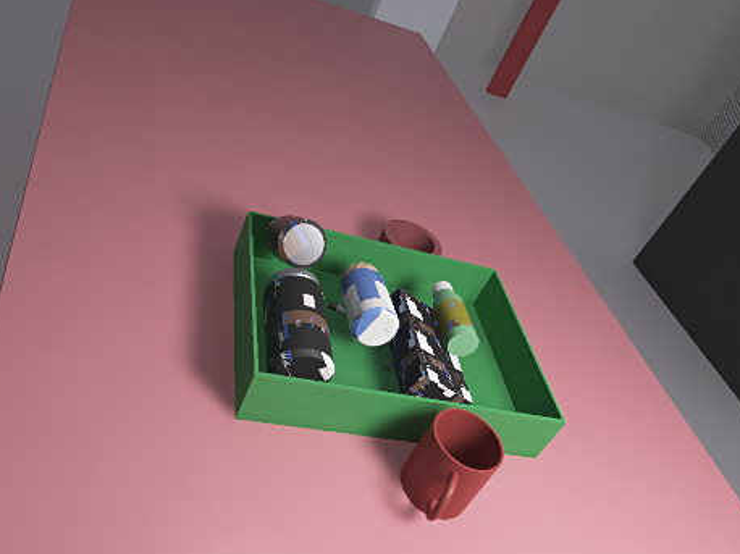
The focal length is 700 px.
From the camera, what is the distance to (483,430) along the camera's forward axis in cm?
79.4

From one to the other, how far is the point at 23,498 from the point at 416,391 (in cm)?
43.7

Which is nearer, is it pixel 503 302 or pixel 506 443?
pixel 506 443

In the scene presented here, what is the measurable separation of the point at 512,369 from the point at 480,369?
46mm

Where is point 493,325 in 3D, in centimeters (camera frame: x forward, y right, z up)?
(106.4, 18.8, -7.4)

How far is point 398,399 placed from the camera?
793mm

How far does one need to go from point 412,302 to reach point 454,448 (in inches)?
8.54

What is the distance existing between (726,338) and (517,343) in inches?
75.40

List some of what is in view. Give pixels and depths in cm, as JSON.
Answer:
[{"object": "jar", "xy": [296, 241], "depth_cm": 87.4}, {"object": "box", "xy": [424, 354], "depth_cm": 87.6}, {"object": "bottle", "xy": [453, 320], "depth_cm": 92.9}]

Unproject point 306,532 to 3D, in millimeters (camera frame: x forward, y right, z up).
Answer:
(699, -64, -255)

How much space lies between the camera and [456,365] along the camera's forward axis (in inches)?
36.40

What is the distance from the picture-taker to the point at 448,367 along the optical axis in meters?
0.903

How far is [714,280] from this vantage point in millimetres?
2644

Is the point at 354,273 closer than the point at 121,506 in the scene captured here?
No

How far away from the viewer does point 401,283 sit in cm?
108.0

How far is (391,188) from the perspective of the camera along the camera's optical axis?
133.7 cm

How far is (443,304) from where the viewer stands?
3.141 ft

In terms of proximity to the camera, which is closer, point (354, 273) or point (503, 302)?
point (354, 273)
